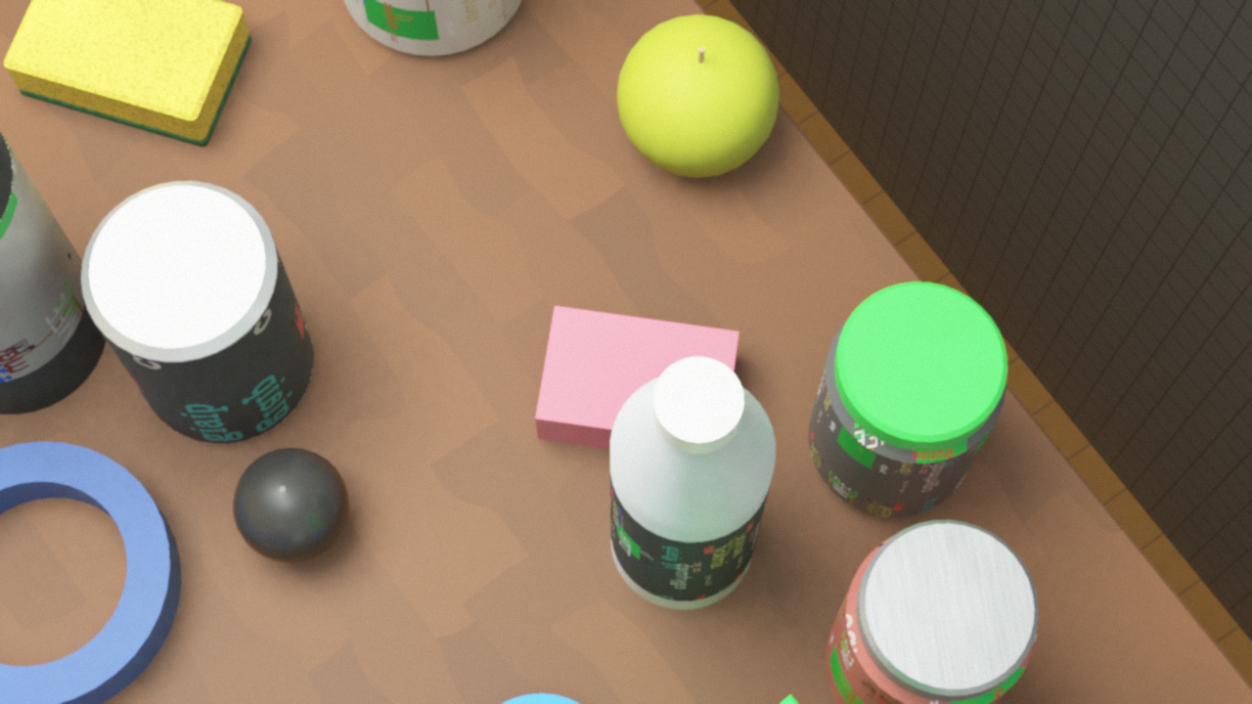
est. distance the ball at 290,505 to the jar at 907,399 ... 24.4 cm
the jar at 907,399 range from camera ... 77.3 cm
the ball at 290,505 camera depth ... 81.7 cm
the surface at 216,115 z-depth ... 92.0 cm
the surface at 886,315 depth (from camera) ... 78.5 cm
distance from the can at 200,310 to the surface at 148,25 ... 19.0 cm
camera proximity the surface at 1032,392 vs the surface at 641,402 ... the surface at 641,402
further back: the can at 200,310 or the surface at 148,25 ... the surface at 148,25
